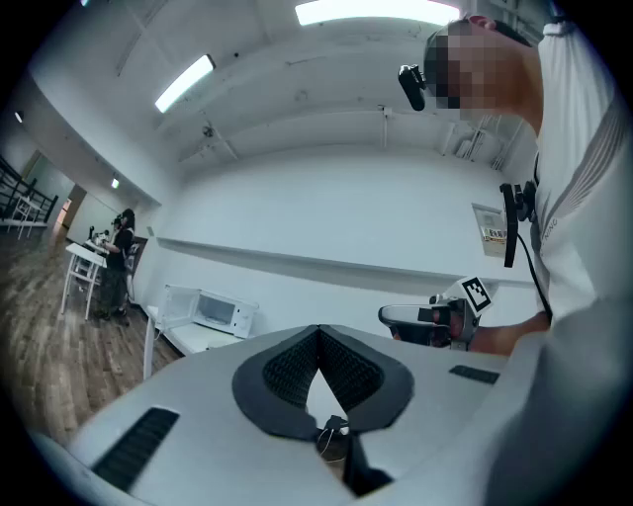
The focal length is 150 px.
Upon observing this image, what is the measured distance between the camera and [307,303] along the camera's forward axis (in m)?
1.227

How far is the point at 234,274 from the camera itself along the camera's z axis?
4.923 feet

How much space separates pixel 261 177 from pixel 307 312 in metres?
1.749

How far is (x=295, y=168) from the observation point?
170.2 cm

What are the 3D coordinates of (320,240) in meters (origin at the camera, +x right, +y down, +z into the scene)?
(0.029, -0.107, 1.242)

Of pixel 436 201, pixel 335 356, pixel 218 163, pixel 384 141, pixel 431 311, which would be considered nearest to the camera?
pixel 335 356

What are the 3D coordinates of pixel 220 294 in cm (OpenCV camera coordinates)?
(-73.6, 30.8, 99.1)

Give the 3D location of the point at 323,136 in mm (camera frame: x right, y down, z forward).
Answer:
(85, -1556, 1691)

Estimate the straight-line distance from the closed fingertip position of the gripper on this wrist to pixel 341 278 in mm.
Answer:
1165

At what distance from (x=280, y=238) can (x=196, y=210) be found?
1750 millimetres

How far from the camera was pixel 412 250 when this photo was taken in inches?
41.57

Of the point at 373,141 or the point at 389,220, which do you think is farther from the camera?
the point at 373,141

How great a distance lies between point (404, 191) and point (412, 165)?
18.03 inches

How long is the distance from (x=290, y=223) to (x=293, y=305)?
74.9 cm

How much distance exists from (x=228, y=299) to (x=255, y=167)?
189.7 cm

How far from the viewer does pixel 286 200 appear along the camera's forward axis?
4.954ft

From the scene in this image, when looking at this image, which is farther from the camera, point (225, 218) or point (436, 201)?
point (225, 218)

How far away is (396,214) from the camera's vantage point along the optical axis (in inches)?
47.04

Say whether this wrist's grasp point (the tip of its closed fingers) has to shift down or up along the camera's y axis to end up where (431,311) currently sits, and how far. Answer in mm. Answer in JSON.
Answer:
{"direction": "down", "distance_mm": 35}

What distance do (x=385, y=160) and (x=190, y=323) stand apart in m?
2.379

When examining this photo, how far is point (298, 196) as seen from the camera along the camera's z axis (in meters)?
1.496

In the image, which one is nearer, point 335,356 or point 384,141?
point 335,356

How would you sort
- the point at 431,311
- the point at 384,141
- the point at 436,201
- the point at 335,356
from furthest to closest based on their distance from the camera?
the point at 384,141, the point at 436,201, the point at 431,311, the point at 335,356

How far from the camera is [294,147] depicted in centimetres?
191.6

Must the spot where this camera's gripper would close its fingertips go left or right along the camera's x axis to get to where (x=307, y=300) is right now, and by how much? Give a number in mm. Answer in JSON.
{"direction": "left", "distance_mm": 97}

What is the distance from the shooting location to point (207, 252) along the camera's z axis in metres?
1.730

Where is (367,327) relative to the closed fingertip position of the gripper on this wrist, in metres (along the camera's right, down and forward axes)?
(0.379, 0.524, 0.945)
